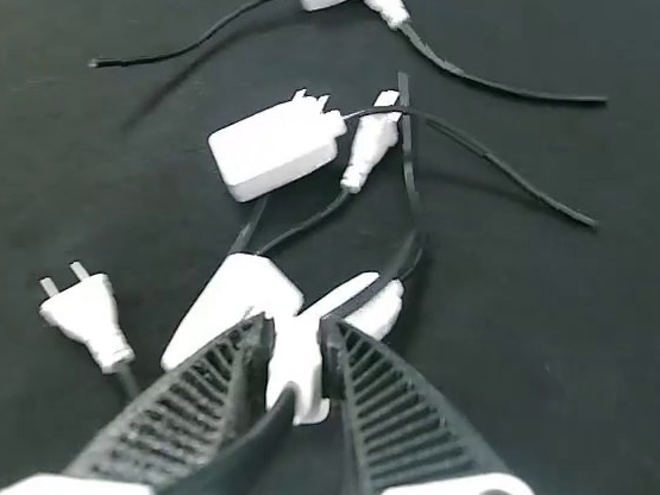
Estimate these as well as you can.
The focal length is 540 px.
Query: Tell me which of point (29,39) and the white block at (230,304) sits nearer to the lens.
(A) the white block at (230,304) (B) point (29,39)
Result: (A)
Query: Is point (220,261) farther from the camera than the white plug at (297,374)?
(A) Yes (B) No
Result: (A)
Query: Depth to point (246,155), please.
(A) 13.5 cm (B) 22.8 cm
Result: (B)
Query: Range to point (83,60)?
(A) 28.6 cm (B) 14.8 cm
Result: (A)
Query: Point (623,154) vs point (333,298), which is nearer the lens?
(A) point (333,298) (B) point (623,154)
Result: (A)
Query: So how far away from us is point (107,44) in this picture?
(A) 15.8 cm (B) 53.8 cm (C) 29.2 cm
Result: (C)
